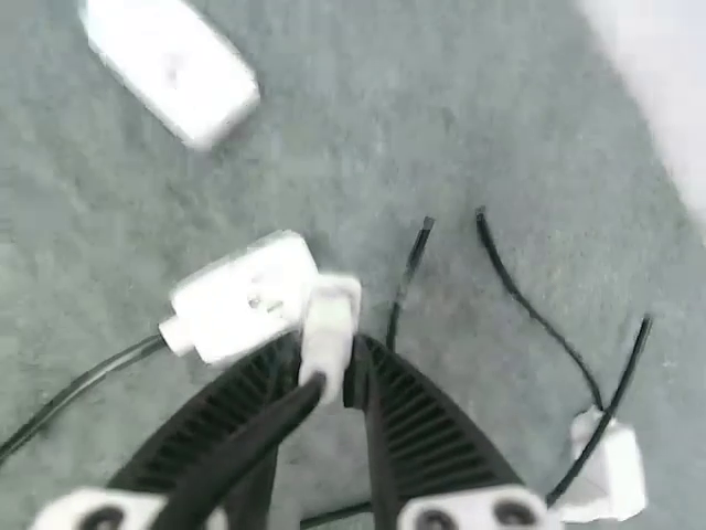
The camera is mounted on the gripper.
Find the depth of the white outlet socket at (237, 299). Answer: Approximately 18.3 cm.
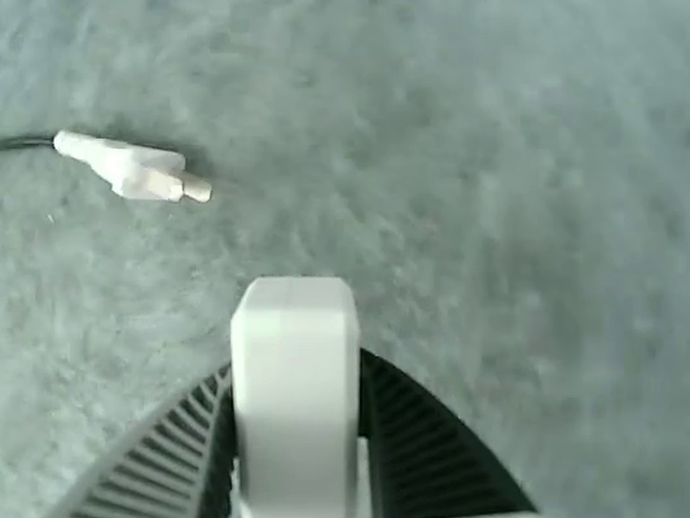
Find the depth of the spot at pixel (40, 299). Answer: Approximately 18.8 cm.
